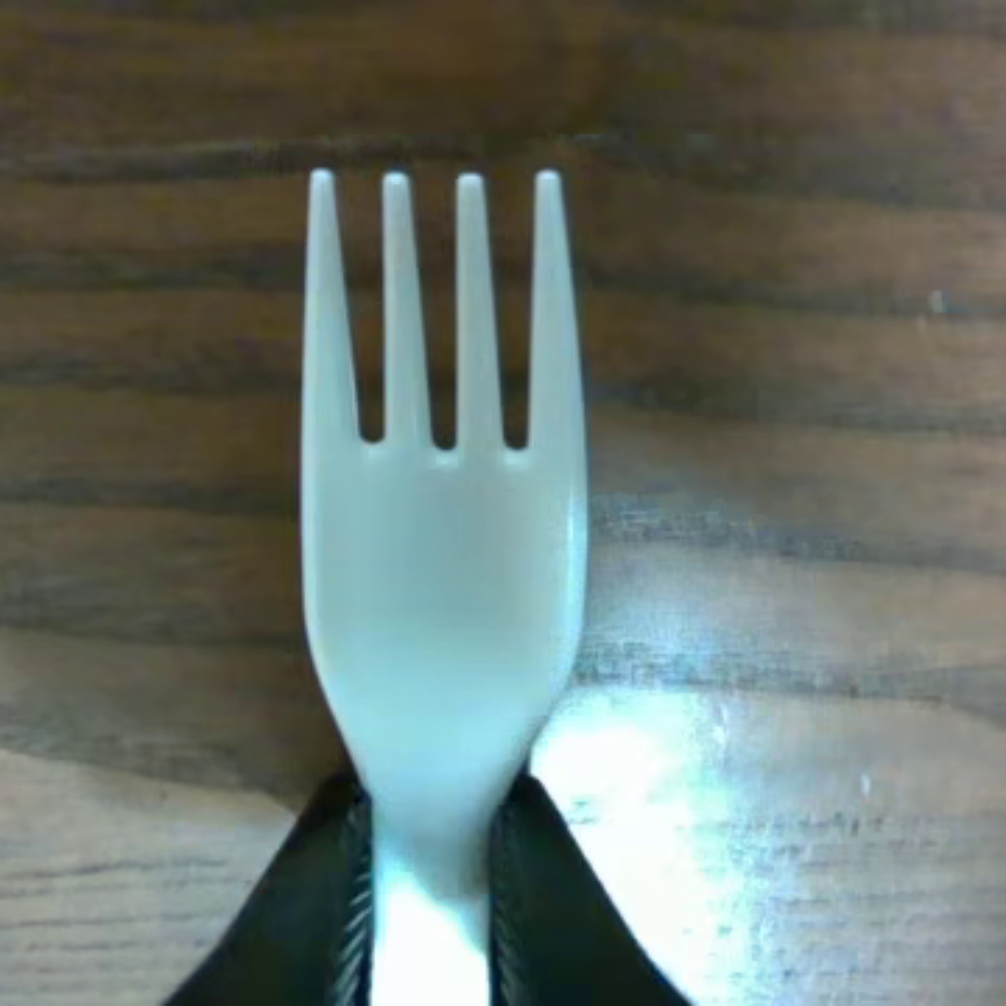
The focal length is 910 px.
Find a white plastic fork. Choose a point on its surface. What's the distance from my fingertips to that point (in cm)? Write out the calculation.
Where the fingertips would meet: at (412, 825), depth ≈ 9.5 cm
White plastic fork: at (442, 529), depth ≈ 8.0 cm
Ahead = object depth − fingertip depth = 8.0 − 9.5 = -1.5 cm
Right of the fingertips ≈ 0.3 cm
Down from the fingertips ≈ -3.1 cm
Distance = √(ahead² + right² + down²) = √((-1.5)² + 0.3² + (-3.1)²) = 3.5 cm
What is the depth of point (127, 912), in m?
0.10
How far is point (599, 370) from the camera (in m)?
0.08
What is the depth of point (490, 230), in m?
0.07
